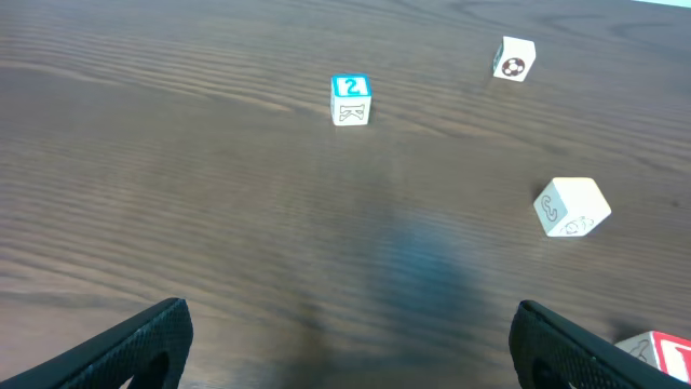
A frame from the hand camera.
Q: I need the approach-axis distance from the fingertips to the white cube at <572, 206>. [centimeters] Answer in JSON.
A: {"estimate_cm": 12.9}
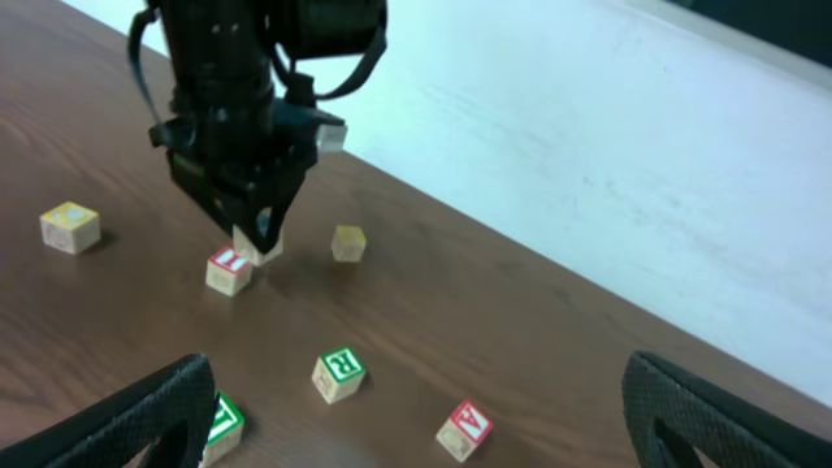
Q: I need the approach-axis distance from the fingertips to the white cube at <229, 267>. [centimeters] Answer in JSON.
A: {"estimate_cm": 26.5}
